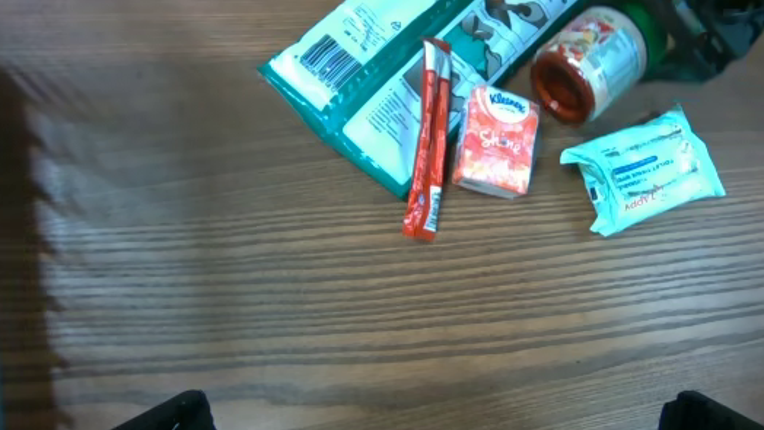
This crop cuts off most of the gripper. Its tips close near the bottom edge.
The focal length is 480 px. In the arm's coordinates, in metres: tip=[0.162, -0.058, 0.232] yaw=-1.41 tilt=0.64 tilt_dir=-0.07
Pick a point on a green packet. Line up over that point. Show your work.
Green packet: pixel (344, 75)
Spot straight below the gripper: (381, 350)
Error right in the picture ≈ -0.035 m
Error up in the picture ≈ 0.198 m
Picture right, in the arm's axes = (cos(yaw), sin(yaw)) = (cos(-1.41), sin(-1.41)) = (0.160, -0.987)
Picture up, in the arm's axes = (-sin(yaw), cos(yaw)) = (0.987, 0.160)
Move = error right * picture right + error up * picture up = -0.035 * (0.160, -0.987) + 0.198 * (0.987, 0.160) = (0.190, 0.066) m
Target = tip + move = (0.162, -0.058) + (0.190, 0.066) = (0.352, 0.008) m
Distance to move = sqrt(0.190^2 + 0.066^2) = 0.201 m
Already lined up (within 0.02 m)? 0.201 >= 0.02, so no
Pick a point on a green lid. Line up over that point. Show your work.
Green lid: pixel (652, 31)
Spot straight below the gripper: (381, 350)
Error right in the picture ≈ 0.180 m
Error up in the picture ≈ 0.226 m
Picture right, in the arm's axes = (cos(yaw), sin(yaw)) = (cos(-1.41), sin(-1.41)) = (0.160, -0.987)
Picture up, in the arm's axes = (-sin(yaw), cos(yaw)) = (0.987, 0.160)
Move = error right * picture right + error up * picture up = 0.180 * (0.160, -0.987) + 0.226 * (0.987, 0.160) = (0.252, -0.141) m
Target = tip + move = (0.162, -0.058) + (0.252, -0.141) = (0.414, -0.199) m
Distance to move = sqrt(0.252^2 + (-0.141)^2) = 0.289 m
Already lined up (within 0.02 m)? 0.289 >= 0.02, so no
